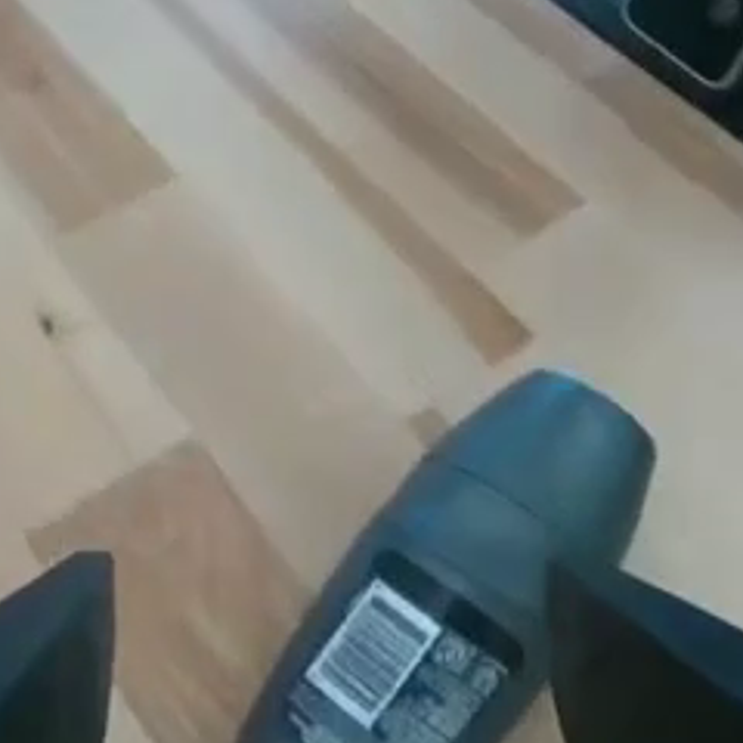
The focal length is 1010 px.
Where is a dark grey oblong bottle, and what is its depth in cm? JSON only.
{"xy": [410, 676], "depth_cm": 17.9}
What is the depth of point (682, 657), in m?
0.079
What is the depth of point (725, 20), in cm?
27.5
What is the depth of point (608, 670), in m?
0.090
